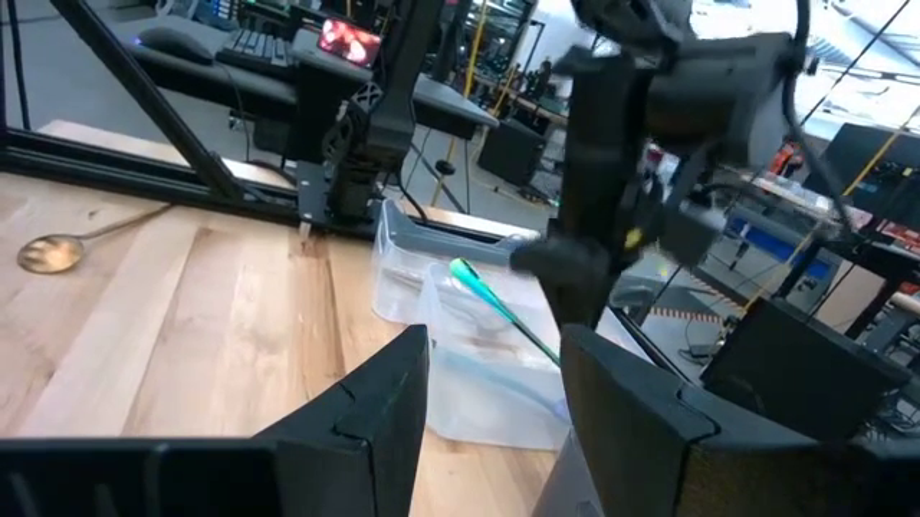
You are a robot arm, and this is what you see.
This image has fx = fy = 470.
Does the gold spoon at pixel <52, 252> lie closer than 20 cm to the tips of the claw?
nope
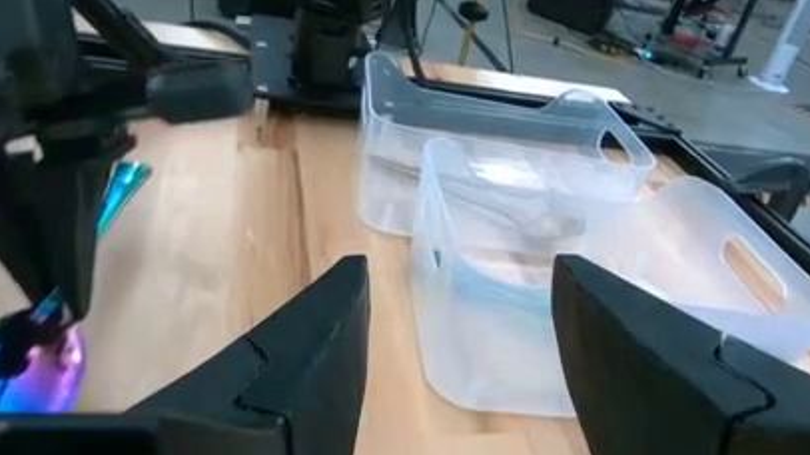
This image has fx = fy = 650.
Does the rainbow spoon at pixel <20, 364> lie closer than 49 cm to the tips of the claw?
yep
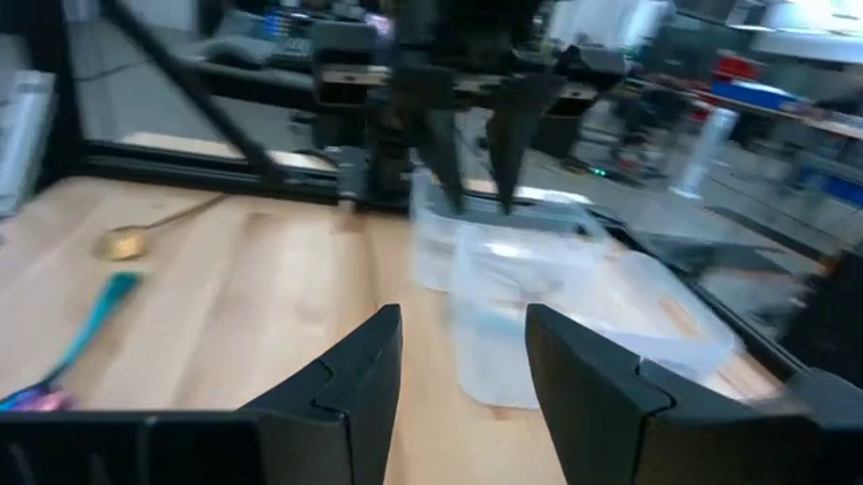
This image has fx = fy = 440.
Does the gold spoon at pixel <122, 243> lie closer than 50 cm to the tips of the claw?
yep
